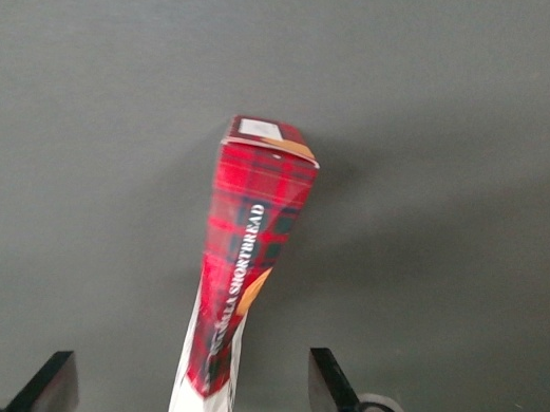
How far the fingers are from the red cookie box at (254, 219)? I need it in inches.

roughly 2.4 inches

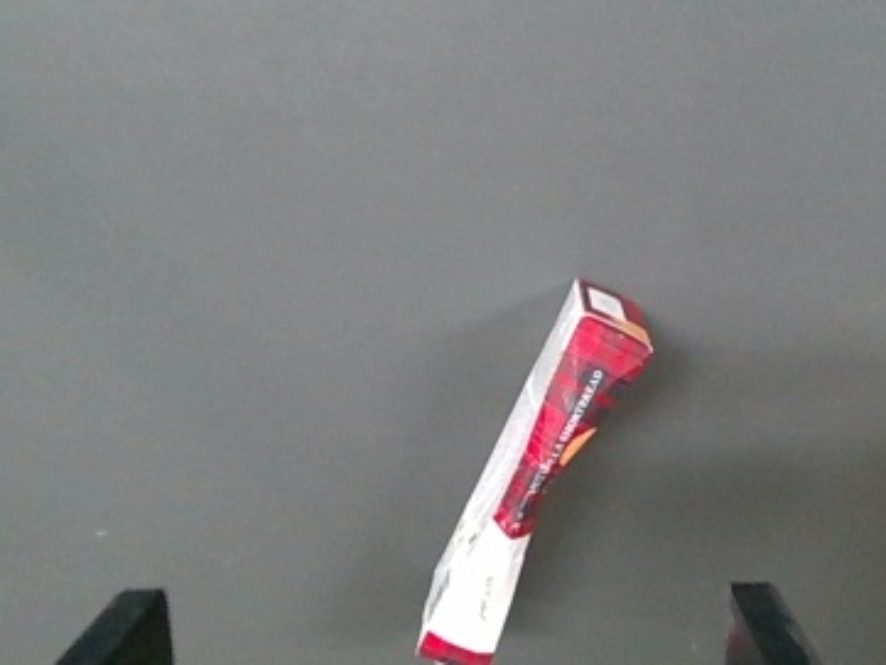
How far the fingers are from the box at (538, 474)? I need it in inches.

roughly 12.7 inches

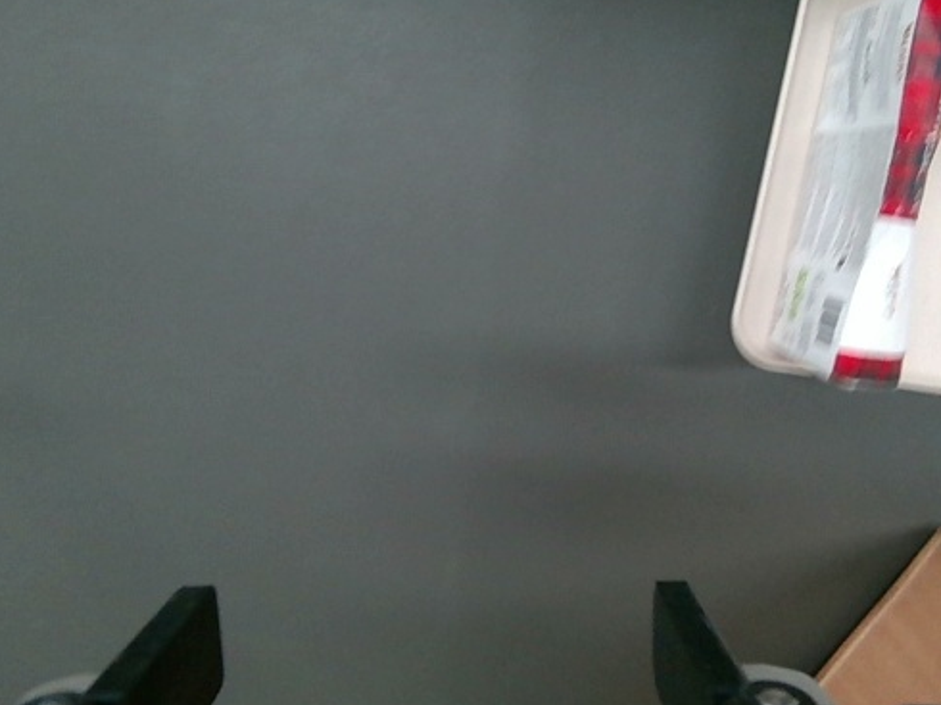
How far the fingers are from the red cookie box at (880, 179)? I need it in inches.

roughly 14.4 inches

